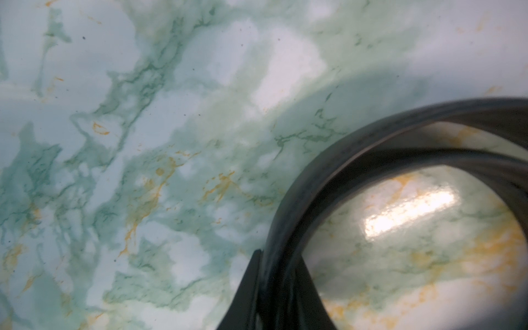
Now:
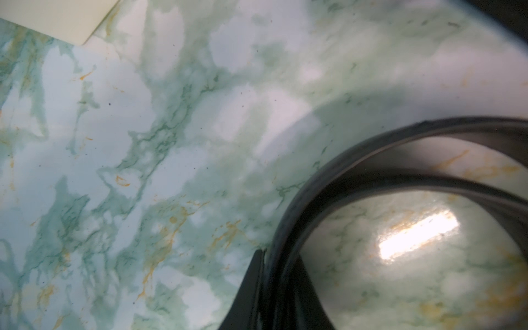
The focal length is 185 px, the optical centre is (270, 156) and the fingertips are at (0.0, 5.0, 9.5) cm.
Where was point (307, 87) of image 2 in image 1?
[314, 25]
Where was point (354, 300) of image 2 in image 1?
[347, 251]
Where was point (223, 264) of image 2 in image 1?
[214, 218]
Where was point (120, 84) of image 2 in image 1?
[96, 14]
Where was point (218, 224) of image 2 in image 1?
[209, 176]
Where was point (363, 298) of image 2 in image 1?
[356, 249]
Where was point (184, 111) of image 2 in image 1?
[174, 49]
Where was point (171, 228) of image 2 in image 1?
[157, 180]
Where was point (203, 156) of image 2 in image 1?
[195, 101]
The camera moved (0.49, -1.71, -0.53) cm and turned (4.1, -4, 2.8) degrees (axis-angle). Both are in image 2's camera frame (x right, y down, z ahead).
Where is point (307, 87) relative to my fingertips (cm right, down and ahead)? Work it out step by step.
Same point in image 1: (314, 25)
Lens distortion: small
Without the rotation = (314, 25) rotated by (-4.1, 4, -2.8) degrees = (319, 40)
Disparity in y = 40 - 87 = -47 px
Pixels from centre = 40 - 156 = -116 px
Depth = (focal length * move down - pixels from centre * move ahead) / disparity = (185 * (-1.71) - (-116) * (-0.53)) / (-47) = (-316.35 - 61.48) / (-47) = -377.83 / (-47) = 8.0 cm
Right of the camera ~ 1.6 cm
Down from the camera ~ -2.8 cm
Offset = (right, down, depth) - fingertips = (1.6, -2.8, 8.0) - (0.0, 5.0, 9.5) = (1.6, -7.8, -1.5) cm
If I closed now, would that point be between the fingertips? no
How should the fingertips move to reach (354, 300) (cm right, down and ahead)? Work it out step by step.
Same point in image 1: (347, 251)
Lens distortion: small
Without the rotation = (347, 251) rotated by (-4.1, 4, -2.8) degrees = (372, 267)
Disparity in y = 267 - 300 = -33 px
Pixels from centre = 267 - 156 = 111 px
Depth = (focal length * move down - pixels from centre * move ahead) / disparity = (185 * (-1.71) - 111 * (-0.53)) / (-33) = (-316.35 - (-58.83)) / (-33) = -257.52 / (-33) = 7.8 cm
Right of the camera ~ 3.5 cm
Down from the camera ~ 5.7 cm
Offset = (right, down, depth) - fingertips = (3.5, 5.7, 7.8) - (0.0, 5.0, 9.5) = (3.5, 0.7, -1.7) cm
If I closed now, would that point be between the fingertips? maybe
